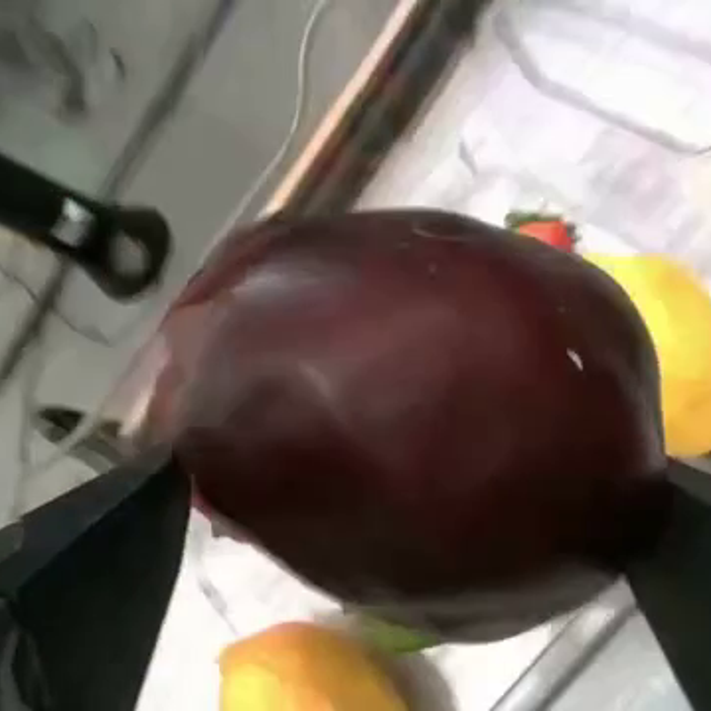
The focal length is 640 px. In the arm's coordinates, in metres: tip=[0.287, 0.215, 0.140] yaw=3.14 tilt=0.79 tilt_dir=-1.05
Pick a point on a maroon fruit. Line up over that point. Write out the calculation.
Maroon fruit: pixel (419, 403)
Going straight down, the gripper lands at: (395, 473)
Gap right in the picture: about 0.016 m
Gap up in the picture: about 0.003 m
Picture right, in the arm's axes = (cos(yaw), sin(yaw)) = (cos(3.14), sin(3.14)) = (-1.000, 0.002)
Picture up, in the arm's axes = (-sin(yaw), cos(yaw)) = (-0.002, -1.000)
Move = gap right * picture right + gap up * picture up = 0.016 * (-1.000, 0.002) + 0.003 * (-0.002, -1.000) = (-0.016, -0.003) m
Target = tip + move = (0.287, 0.215) + (-0.016, -0.003) = (0.271, 0.212) m
Distance to move = sqrt((-0.016)^2 + (-0.003)^2) = 0.016 m
Lined up to begin with (within 0.02 m)? 0.016 < 0.02, so yes
